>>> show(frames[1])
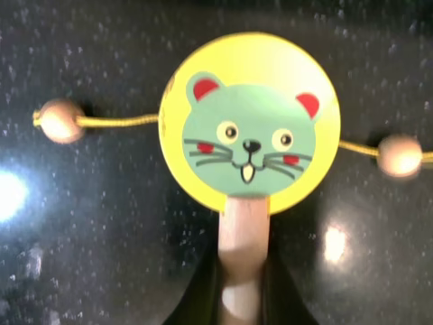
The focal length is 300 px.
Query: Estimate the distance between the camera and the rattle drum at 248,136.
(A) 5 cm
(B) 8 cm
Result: B
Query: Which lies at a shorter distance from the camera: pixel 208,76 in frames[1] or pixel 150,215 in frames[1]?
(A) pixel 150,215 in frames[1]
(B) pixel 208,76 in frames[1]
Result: B
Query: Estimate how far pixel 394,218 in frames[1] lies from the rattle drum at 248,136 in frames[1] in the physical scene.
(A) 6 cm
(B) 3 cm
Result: A
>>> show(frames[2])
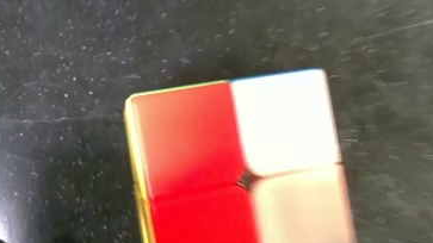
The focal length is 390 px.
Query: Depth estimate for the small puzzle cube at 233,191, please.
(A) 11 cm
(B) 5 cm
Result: A
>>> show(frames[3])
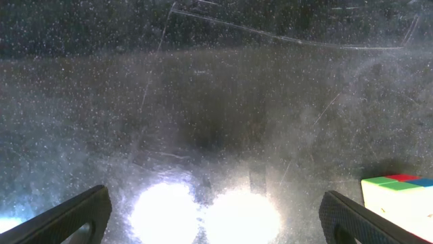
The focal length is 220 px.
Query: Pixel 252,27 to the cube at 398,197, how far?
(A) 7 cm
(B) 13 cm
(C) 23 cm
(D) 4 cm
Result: C
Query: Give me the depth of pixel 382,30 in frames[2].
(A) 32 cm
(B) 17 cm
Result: B
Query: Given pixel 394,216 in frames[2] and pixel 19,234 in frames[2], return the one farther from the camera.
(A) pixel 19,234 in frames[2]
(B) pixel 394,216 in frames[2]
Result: B
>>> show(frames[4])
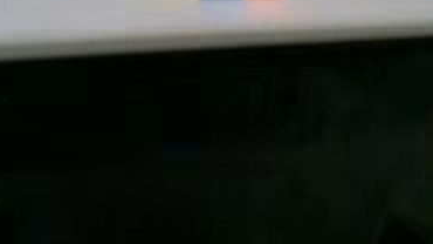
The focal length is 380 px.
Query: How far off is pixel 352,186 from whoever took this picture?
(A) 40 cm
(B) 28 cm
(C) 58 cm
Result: B
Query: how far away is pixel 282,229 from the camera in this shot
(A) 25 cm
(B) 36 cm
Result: A
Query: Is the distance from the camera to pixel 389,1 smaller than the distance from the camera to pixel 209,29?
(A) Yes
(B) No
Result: B
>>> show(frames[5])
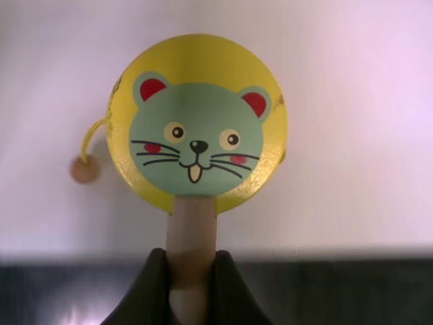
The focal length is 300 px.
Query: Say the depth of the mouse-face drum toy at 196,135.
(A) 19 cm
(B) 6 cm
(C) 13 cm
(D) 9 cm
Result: D
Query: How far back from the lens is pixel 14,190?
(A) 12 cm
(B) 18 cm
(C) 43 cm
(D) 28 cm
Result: A
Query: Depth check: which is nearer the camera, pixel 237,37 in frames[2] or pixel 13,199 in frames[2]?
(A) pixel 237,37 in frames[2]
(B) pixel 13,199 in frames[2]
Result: B
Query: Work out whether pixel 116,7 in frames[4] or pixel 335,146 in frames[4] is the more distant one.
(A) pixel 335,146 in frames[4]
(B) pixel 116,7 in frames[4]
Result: A
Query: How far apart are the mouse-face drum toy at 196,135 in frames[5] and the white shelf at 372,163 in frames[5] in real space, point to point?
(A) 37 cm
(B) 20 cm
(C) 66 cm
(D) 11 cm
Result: D
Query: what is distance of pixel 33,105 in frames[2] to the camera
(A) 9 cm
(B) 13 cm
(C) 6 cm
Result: B
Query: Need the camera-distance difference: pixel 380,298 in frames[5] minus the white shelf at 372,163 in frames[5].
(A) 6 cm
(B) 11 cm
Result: B
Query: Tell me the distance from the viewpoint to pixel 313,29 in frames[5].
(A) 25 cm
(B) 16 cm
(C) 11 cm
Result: B
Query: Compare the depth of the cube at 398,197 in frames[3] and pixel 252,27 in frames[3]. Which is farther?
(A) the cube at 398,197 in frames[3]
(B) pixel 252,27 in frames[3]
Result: B
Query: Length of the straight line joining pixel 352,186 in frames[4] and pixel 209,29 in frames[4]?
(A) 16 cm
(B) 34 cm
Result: A
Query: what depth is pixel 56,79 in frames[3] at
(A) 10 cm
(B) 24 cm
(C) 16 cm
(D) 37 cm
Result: B
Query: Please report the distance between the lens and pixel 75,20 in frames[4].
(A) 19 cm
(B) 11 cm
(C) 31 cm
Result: A
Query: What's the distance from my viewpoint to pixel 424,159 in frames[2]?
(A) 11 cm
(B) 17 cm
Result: B
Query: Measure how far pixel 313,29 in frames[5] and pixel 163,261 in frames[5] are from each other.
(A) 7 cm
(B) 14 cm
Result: B
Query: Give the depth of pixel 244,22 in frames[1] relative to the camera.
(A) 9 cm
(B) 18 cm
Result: A
